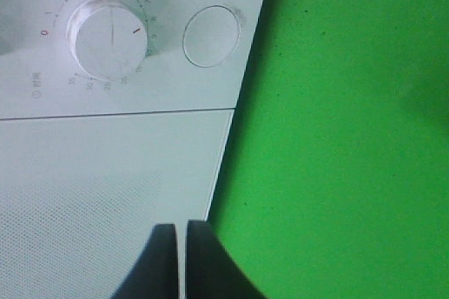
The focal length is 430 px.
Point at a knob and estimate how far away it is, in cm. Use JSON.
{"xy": [108, 33], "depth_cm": 20.0}
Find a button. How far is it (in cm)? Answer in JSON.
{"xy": [211, 35], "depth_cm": 23.7}
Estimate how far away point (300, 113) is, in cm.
24.0
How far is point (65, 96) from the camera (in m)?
0.227
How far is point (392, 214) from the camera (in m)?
0.188
